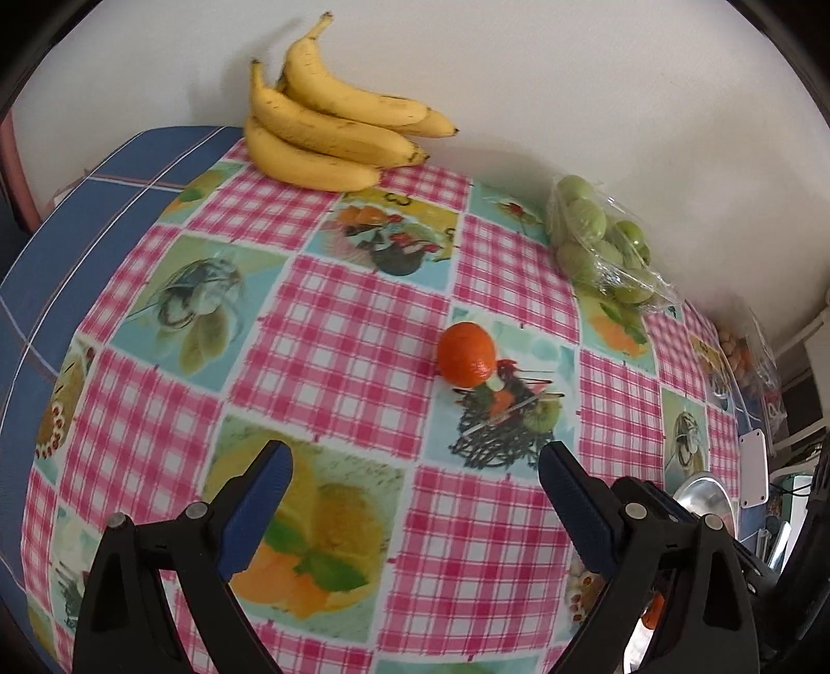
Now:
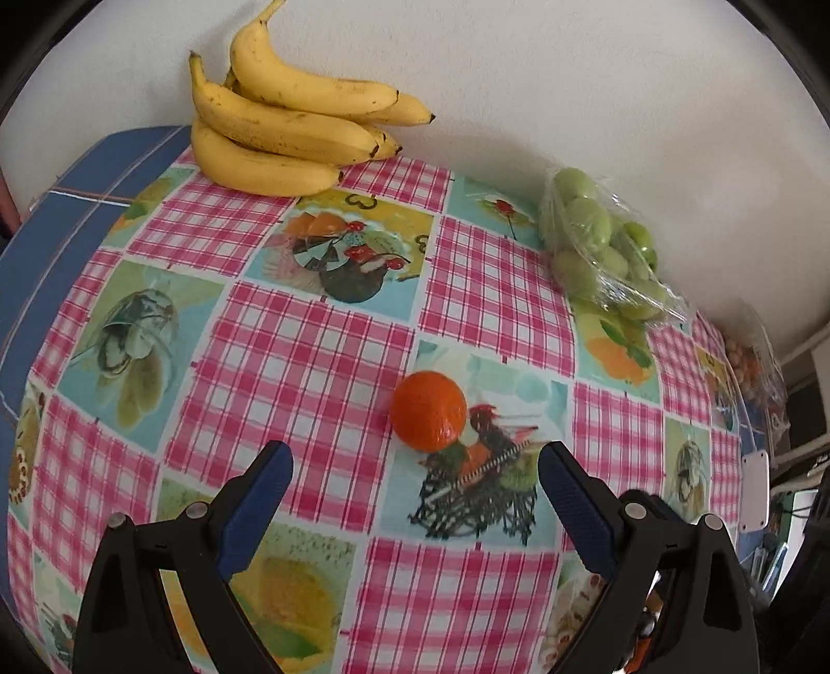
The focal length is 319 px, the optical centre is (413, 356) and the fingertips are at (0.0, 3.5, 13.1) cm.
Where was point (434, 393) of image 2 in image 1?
[472, 337]
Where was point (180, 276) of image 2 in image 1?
[244, 249]
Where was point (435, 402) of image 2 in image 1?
[473, 344]
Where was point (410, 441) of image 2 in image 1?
[452, 377]
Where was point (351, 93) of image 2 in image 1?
[392, 107]
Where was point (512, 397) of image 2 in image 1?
[529, 356]
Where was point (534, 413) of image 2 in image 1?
[548, 370]
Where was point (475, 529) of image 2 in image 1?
[505, 461]
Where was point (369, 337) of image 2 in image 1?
[413, 302]
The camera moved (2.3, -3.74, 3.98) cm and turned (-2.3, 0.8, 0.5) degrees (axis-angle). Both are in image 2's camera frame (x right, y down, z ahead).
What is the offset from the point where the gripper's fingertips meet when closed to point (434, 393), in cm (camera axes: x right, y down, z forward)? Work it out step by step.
In image 1: (472, 337)
Lens distortion: small
Corrected for the turn = (472, 337) rotated by (2.3, -0.8, -0.5) degrees = (467, 324)
Parallax in y = 324 - 393 = -69 px
Pixels from centre = 324 - 356 = -32 px
Depth = (focal length * move down - pixels from centre * move ahead) / parallax = (319 * (-3.74) - (-32) * 3.98) / (-69) = (-1193.06 - (-127.36)) / (-69) = -1065.7 / (-69) = 15.4 cm
Right of the camera = (x - centre x) * depth / focal length = (434 - 413) * 15.4 / 319 = 1.0 cm
Down from the camera = (y - centre y) * depth / focal length = (393 - 356) * 15.4 / 319 = 1.8 cm
From the fingertips = (right, down, depth) - fingertips = (1.0, 1.8, 15.4) - (0.0, 3.5, 13.1) = (1.0, -1.7, 2.3) cm
Between the fingers? no
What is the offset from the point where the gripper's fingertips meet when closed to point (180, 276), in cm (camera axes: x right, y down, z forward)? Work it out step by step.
In image 1: (244, 249)
Lens distortion: too large to triangulate
Depth ≈ 17.3 cm
Right of the camera ≈ -16.1 cm
Down from the camera ≈ -5.6 cm
From the fingertips = (right, down, depth) - fingertips = (-16.1, -5.6, 17.3) - (0.0, 3.5, 13.1) = (-16.1, -9.1, 4.2) cm
Between the fingers? no
